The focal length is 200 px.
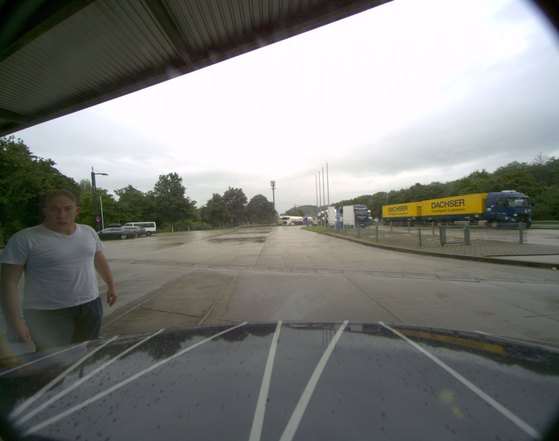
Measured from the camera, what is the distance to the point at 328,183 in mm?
29006

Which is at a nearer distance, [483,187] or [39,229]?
[39,229]

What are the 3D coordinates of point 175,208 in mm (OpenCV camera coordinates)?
(-21811, -2998, 40670)

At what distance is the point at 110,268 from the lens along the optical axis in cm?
778

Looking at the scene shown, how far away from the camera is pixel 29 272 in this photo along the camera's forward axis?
1.35 meters

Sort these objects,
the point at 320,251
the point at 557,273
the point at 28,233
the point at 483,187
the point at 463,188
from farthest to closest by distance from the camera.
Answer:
1. the point at 463,188
2. the point at 483,187
3. the point at 320,251
4. the point at 557,273
5. the point at 28,233

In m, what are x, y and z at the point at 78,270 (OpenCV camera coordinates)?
(-1.60, 0.38, 1.55)

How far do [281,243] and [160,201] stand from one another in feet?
120

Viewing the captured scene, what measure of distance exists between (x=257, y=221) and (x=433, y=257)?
200 ft

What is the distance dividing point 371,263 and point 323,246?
504 cm

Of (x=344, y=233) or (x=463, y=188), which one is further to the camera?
(x=463, y=188)

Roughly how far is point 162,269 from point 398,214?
36605 mm

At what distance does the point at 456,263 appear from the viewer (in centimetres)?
676

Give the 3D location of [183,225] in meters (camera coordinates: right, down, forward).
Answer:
(-28.40, 0.75, 57.26)

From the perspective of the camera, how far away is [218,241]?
16.8 meters

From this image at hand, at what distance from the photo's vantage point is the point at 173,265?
25.6ft

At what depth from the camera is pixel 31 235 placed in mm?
1312

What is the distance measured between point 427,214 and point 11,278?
35694 mm

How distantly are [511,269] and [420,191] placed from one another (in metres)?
52.7

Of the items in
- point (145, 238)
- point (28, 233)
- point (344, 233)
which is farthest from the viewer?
point (145, 238)

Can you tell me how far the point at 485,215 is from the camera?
2141cm

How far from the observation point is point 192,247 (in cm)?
1353

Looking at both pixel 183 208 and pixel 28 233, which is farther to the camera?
pixel 183 208
